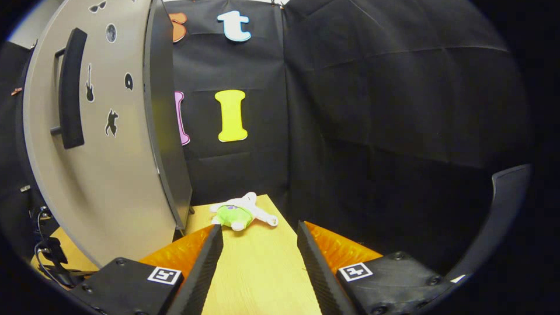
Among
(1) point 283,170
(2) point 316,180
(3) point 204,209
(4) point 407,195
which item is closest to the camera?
(4) point 407,195

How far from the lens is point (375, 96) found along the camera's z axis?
56.6cm

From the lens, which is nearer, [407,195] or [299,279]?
[299,279]

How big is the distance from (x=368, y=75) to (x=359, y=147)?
31.0 centimetres

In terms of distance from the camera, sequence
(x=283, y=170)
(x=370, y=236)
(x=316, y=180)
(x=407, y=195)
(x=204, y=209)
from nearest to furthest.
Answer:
(x=407, y=195) < (x=370, y=236) < (x=204, y=209) < (x=316, y=180) < (x=283, y=170)

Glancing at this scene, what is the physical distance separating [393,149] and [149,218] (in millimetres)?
725

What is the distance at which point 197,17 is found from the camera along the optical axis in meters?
0.665

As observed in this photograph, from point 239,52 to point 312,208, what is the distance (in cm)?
103.7

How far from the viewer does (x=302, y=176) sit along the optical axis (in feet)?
3.371

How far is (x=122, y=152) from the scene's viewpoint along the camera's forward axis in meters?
0.231

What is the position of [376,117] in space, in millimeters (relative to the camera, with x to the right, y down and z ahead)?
(347, -150, 590)

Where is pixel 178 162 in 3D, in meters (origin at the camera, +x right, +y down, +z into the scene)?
(-0.347, 0.024, 0.580)

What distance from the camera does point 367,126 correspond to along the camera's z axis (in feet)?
2.088

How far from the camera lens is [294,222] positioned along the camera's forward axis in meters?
1.170

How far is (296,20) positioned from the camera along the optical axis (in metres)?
0.751

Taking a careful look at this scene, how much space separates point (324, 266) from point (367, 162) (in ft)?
2.171

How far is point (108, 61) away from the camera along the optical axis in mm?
159

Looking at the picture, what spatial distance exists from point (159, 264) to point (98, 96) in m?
0.258

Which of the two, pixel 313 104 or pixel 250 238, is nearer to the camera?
pixel 250 238

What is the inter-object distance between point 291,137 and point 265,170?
0.844 feet

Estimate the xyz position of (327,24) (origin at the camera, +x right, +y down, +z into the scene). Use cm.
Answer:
(24.0, -64.7, 61.0)

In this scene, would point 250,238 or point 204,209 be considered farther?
point 204,209

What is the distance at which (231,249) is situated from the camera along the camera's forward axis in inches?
21.21
